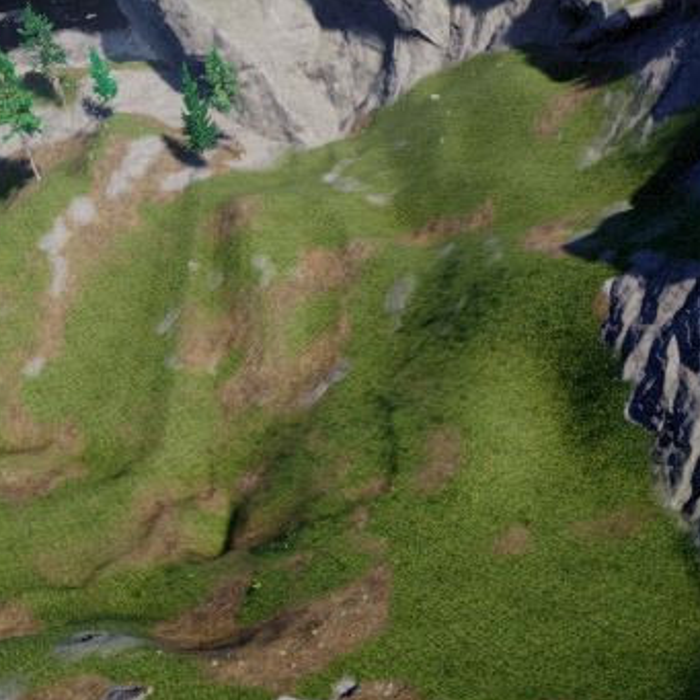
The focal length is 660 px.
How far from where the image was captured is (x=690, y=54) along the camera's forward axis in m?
49.3

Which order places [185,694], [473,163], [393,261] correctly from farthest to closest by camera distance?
[473,163], [393,261], [185,694]

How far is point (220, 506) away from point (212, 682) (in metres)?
17.3

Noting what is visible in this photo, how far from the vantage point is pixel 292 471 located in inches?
1562

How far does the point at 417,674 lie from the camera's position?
24.9 meters

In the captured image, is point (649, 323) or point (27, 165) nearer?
point (649, 323)

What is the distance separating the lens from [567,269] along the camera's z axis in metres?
40.1

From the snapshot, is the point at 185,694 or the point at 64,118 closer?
the point at 185,694

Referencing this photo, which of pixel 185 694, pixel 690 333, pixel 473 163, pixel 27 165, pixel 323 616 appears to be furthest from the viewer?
pixel 27 165

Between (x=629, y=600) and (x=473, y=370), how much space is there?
15.5m

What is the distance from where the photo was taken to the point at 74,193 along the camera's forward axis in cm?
6113

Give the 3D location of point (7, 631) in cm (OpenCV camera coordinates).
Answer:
(-1658, 1346, 3129)

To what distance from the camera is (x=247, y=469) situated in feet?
141

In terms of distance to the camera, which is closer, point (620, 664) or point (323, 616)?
point (620, 664)

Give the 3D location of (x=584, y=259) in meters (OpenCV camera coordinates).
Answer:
(12.89, -5.42, 39.94)

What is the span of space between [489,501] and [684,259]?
15492mm

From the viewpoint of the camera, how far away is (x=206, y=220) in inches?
2344

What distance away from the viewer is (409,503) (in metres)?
33.9

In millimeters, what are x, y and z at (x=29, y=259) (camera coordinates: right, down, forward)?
(-29511, -8212, 56004)

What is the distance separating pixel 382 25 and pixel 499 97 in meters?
20.0

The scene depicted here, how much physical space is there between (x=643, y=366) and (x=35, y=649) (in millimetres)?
29545

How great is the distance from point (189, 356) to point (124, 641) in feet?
84.2

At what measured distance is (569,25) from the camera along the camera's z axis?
63.9 m
